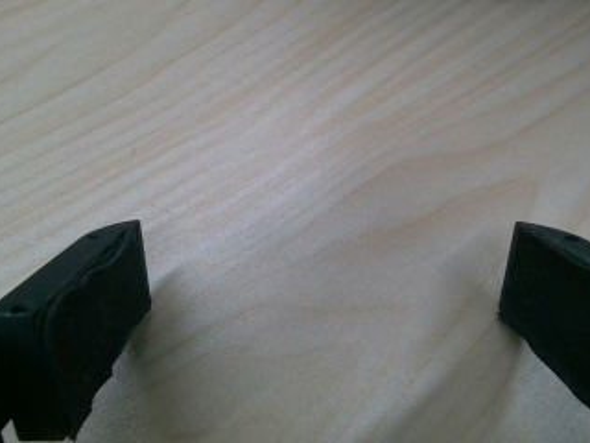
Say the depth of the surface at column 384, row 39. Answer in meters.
The depth is 0.143 meters.
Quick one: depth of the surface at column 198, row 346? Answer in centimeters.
It's 9.5 centimeters away.
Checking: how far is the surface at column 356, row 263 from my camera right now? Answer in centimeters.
Close to 10.5 centimeters.
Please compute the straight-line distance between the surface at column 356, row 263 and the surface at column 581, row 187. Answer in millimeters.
70 millimeters
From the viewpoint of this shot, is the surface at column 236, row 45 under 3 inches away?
No
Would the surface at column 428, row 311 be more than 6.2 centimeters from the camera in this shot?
Yes
